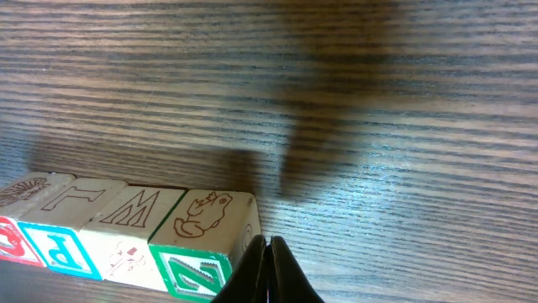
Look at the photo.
Tell me the gap between the fingertips and the pale block seen at (x=51, y=225). Measure in cm. Don't use digits.
Eight centimetres
Can you tell me the distance from the gripper's fingers to the small wooden block seen at (x=200, y=240)? Measure in cm. Don't use digits.
Two centimetres
